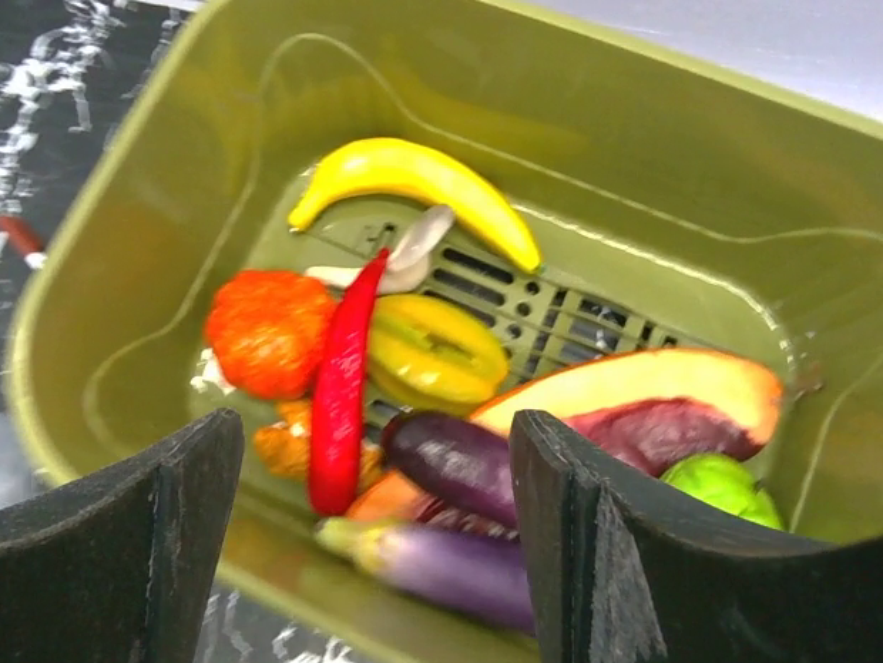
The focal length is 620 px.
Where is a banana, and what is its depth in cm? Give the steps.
Location: (375, 164)
Opposite edges: (311, 178), (518, 215)
Apparent size = sqrt((518 - 311)**2 + (215 - 178)**2) = 210 px
Physical size ~ 13.4 cm
Distance = focal length * physical size / apparent size = 620 * 13.4 / 210 = 39.6 cm
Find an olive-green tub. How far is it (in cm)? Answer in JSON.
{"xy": [756, 228], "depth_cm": 33.9}
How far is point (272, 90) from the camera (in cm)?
34.0
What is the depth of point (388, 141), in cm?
39.1
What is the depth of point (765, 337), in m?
0.38
